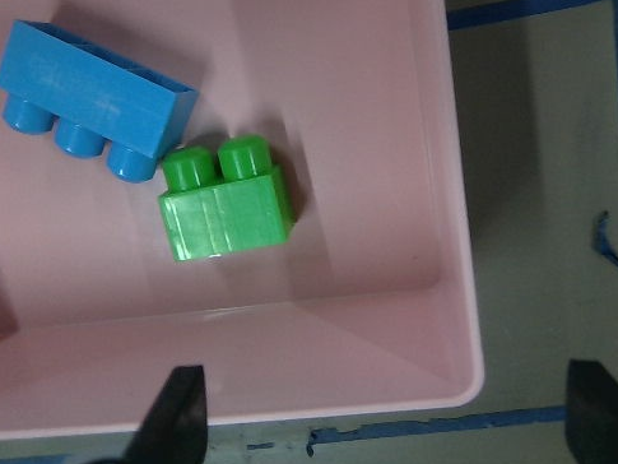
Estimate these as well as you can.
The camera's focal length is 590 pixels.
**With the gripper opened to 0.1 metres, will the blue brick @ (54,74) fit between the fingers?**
yes

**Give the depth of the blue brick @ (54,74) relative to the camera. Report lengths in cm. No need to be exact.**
approximately 31 centimetres

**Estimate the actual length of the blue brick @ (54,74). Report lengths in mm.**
approximately 97 millimetres

